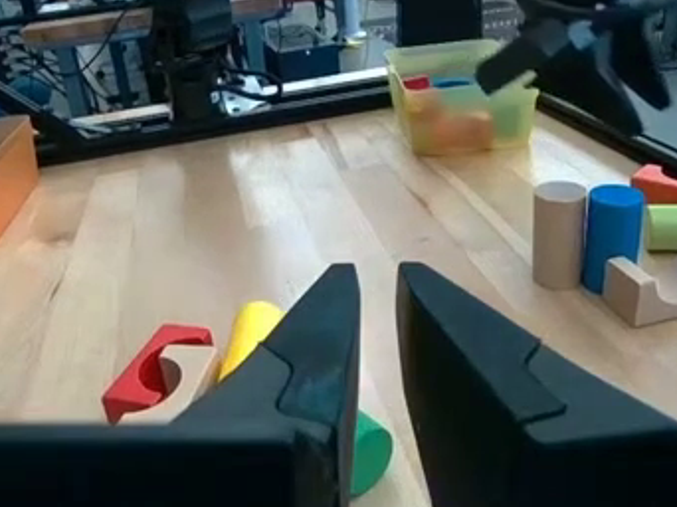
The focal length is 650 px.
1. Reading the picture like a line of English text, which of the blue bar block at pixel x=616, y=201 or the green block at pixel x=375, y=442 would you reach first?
The green block
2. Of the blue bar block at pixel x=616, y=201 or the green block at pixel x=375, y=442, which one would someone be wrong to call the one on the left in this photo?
The blue bar block
